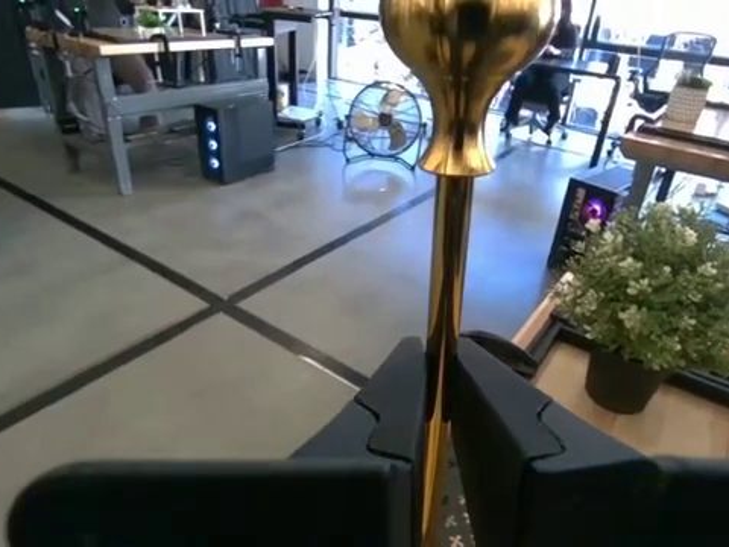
nearest to cam (the surface at (3, 265)|the surface at (675, 221))	The surface at (675, 221)
the surface at (183, 452) distance from viewpoint	1.5m
further back: the surface at (286, 316) or the cup near (467, 63)	The surface at (286, 316)
sensor-to-surface at (429, 246) distance	2.9m
